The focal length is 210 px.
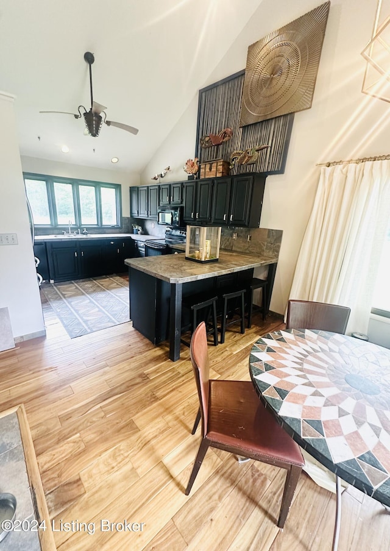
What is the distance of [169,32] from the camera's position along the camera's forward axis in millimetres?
2943

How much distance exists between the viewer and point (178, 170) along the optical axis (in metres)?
4.71

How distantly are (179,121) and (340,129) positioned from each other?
3247mm

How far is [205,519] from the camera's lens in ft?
3.66

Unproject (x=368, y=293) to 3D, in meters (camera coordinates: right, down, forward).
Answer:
(1.96, 0.20, 2.41)

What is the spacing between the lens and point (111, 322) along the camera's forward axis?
3027 mm

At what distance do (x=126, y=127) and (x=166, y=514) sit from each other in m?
3.79

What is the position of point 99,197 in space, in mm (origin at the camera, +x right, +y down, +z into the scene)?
(-2411, -1951, 5391)

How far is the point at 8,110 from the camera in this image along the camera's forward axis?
6.68 feet

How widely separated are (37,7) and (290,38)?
2.91 metres

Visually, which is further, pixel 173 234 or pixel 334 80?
pixel 173 234

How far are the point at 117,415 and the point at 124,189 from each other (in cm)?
548

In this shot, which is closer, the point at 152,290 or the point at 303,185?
the point at 152,290

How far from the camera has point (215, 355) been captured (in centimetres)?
244

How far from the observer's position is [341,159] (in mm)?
2537

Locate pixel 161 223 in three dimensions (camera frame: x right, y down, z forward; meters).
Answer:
(-0.77, -1.19, 4.97)

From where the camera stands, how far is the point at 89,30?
253cm

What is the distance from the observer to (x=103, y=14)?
8.03 feet

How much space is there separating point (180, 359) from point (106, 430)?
94 centimetres

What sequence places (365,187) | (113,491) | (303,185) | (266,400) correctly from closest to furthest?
1. (266,400)
2. (113,491)
3. (365,187)
4. (303,185)

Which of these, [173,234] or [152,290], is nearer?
[152,290]

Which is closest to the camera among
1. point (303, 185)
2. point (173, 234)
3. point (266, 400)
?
point (266, 400)

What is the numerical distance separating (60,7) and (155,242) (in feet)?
10.7
